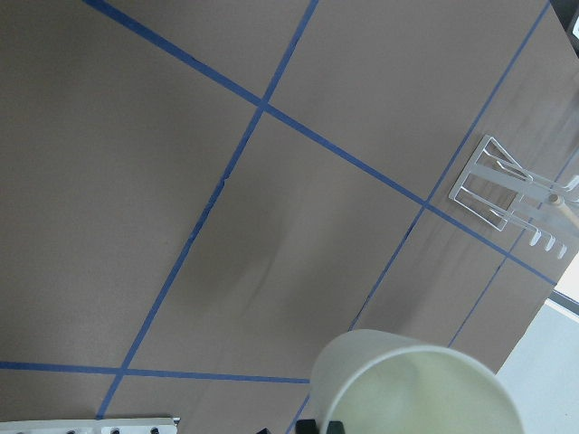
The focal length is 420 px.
<question>Where along the depth axis is the spot at pixel column 435, row 254, counting from the camera?</question>
<answer>84.8 cm</answer>
<question>Where along the depth axis is the spot at pixel column 57, row 75, counting from the camera?</question>
<answer>38.6 cm</answer>
<question>Where along the depth axis is the spot at pixel column 402, row 134, counting from the camera?</question>
<answer>65.4 cm</answer>
<question>Where along the depth axis is the spot at pixel column 427, row 198, counting from the camera?</question>
<answer>75.7 cm</answer>
<question>Where along the depth axis is the spot at pixel column 499, row 154, counting from the camera?</question>
<answer>81.6 cm</answer>
<question>Where along the depth axis is the spot at pixel column 269, row 60, counting from the camera?</question>
<answer>48.8 cm</answer>
<question>For this image, determine the depth of the spot at pixel column 153, row 106.</question>
<answer>44.2 cm</answer>
